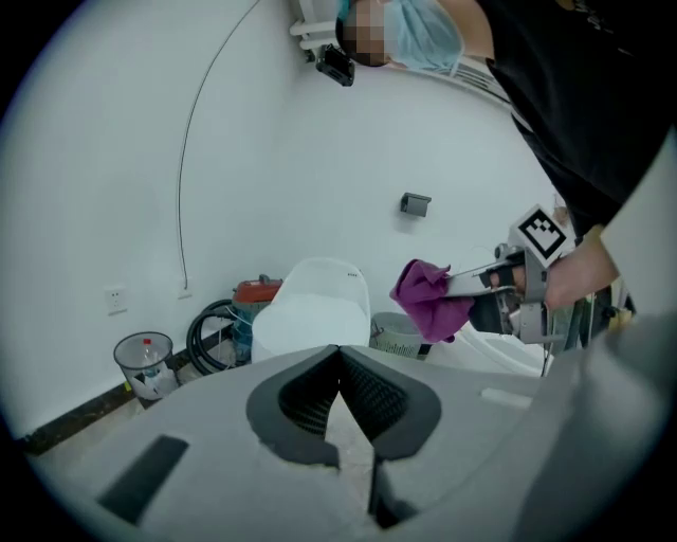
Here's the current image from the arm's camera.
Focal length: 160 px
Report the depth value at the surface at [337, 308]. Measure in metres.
0.642 m.
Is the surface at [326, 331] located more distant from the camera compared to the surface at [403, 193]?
No.
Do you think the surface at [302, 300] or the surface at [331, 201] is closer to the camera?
The surface at [302, 300].
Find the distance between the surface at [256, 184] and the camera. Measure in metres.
0.987 m.
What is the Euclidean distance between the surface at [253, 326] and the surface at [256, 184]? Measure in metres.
1.004 m.
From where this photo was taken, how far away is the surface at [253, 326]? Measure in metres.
0.440 m.
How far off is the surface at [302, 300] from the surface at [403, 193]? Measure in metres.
0.944 m.
